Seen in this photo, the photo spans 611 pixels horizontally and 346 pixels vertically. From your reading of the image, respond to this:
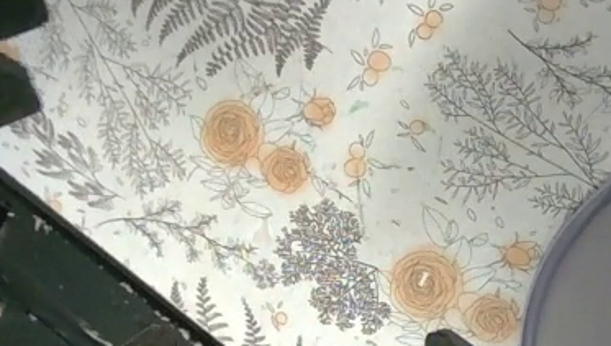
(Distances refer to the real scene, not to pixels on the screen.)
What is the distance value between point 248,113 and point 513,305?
190 millimetres

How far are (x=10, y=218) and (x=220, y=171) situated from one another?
16.2 centimetres

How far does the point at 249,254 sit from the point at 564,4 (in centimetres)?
22.4

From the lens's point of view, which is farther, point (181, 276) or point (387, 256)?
point (181, 276)

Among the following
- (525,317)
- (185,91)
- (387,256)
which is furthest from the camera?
(185,91)

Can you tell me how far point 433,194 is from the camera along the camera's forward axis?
40.0cm

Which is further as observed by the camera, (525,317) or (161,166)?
(161,166)

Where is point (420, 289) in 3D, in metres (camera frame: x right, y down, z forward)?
(0.066, 0.067, 0.402)

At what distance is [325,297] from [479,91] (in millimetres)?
147

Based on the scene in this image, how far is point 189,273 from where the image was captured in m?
0.45

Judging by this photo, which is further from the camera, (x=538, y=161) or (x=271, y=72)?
(x=271, y=72)

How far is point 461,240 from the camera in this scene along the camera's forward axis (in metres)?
0.40

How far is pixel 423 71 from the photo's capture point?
400mm

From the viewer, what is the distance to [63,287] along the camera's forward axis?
1.559 feet

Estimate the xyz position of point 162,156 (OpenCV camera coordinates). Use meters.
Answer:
(-0.090, -0.009, 0.451)

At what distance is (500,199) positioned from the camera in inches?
15.29

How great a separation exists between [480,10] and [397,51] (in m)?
0.05

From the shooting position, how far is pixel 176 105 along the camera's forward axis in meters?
0.45

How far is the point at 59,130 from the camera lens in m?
0.47

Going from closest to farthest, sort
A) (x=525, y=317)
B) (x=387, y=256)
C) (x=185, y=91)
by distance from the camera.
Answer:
(x=525, y=317) < (x=387, y=256) < (x=185, y=91)

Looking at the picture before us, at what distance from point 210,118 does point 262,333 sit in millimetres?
136

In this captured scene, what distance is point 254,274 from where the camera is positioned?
1.421 feet

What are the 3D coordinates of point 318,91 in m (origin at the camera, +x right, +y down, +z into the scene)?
(0.007, -0.046, 0.419)
